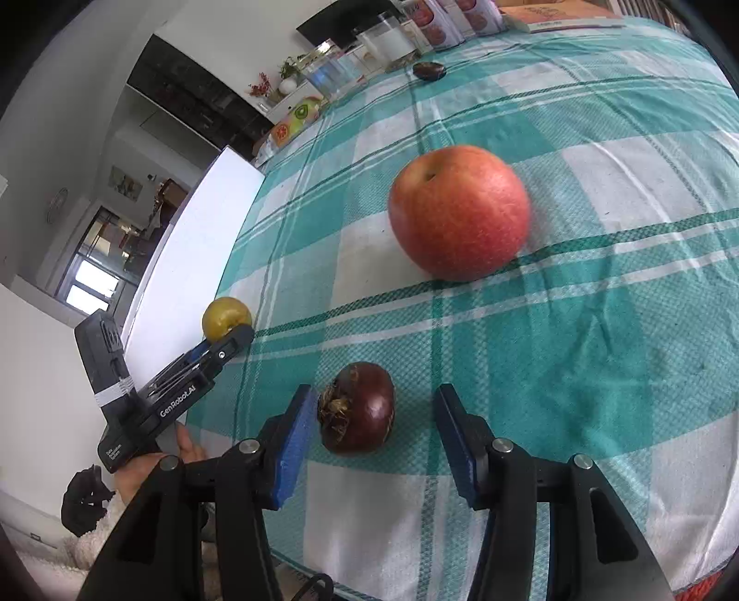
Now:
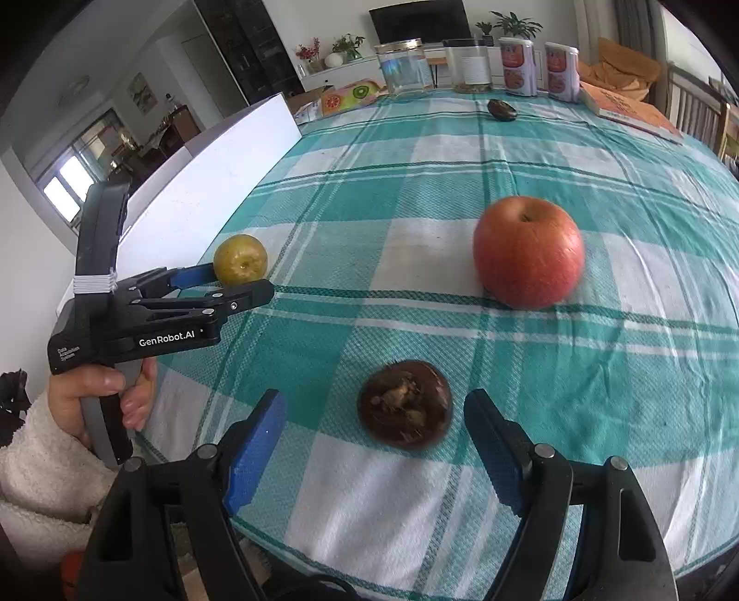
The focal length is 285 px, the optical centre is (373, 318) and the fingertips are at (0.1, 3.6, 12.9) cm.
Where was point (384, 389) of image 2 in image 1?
[326, 407]
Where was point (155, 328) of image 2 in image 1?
[166, 398]
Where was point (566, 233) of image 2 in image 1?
[476, 174]
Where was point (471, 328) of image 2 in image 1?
[424, 319]
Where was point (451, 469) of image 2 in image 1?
[427, 481]
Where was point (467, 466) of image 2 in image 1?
[443, 476]
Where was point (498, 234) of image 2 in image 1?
[402, 210]
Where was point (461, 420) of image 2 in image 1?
[431, 426]
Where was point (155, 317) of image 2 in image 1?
[165, 391]
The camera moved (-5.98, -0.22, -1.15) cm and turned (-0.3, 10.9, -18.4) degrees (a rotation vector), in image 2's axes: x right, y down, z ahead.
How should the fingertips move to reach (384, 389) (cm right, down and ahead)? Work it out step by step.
Same point in image 1: (326, 407)
Lens distortion: small
With the camera's turn undone = (326, 407) rotated by (0.3, -10.9, 18.4) degrees = (241, 381)
Disparity in x = 241 − 384 = -143 px
Pixels from centre = 241 − 373 = -132 px
Depth = (focal length × move right − pixels from centre × move ahead) ÷ disparity = (285 × (-5.98) − (-132) × (-1.15)) ÷ (-143) = (-1704.3 − 151.8) ÷ (-143) = -1856.1 ÷ (-143) = 13.0 cm
Right of the camera = (x − centre x) × depth ÷ focal length = (384 − 373) × 13.0 ÷ 285 = 0.5 cm
Down from the camera = (y − centre y) × depth ÷ focal length = (389 − 318) × 13.0 ÷ 285 = 3.2 cm
Offset = (right, down, depth) − fingertips = (0.5, 3.2, 13.0) − (0.1, 3.6, 12.9) = (0.4, -0.4, 0.1) cm
Would the fingertips close on that exact spot? yes
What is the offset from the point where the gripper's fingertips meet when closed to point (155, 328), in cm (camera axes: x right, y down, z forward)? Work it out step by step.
Same point in image 1: (166, 398)
Lens distortion: too large to triangulate
Estimated depth ≈ 11.9 cm
Right of the camera ≈ -11.7 cm
Down from the camera ≈ 0.5 cm
Offset = (right, down, depth) − fingertips = (-11.7, 0.5, 11.9) − (0.1, 3.6, 12.9) = (-11.8, -3.1, -1.0) cm
Would the fingertips close on that exact spot? no
